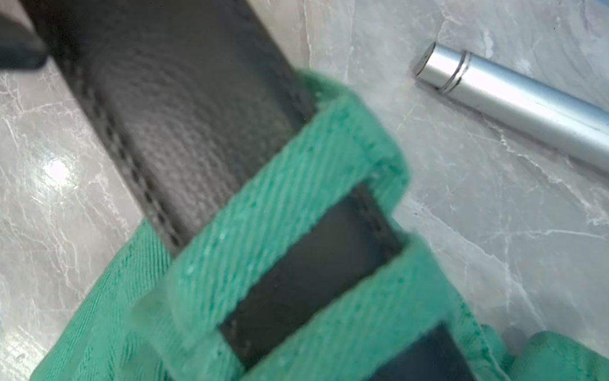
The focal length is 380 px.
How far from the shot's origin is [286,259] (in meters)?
0.07

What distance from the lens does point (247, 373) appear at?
0.226 feet

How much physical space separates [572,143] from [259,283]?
30.9 cm

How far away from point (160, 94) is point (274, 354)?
0.05 m

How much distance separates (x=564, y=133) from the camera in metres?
0.31

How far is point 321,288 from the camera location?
7.3cm

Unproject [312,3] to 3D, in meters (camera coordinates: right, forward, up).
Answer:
(0.004, 0.315, 0.141)

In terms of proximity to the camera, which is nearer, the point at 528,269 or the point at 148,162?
the point at 148,162

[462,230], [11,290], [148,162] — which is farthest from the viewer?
[462,230]

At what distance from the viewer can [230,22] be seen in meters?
0.07

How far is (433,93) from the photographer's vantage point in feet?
1.05

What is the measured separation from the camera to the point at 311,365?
0.229 ft

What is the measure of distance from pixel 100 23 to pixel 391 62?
28.0 centimetres

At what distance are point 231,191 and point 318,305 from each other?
2.5cm

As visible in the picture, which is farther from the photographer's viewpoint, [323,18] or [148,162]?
[323,18]

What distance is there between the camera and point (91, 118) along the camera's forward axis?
65mm

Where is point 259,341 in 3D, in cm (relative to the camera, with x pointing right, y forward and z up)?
(-0.9, 7.0, -2.5)

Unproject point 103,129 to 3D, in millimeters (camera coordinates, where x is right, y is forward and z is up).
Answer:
(-37, 65, 11)

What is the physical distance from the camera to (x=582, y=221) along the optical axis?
32.1 centimetres

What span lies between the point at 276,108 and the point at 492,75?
270 mm

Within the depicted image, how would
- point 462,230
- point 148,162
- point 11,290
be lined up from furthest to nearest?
point 462,230 > point 11,290 > point 148,162

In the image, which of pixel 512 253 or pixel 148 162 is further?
pixel 512 253
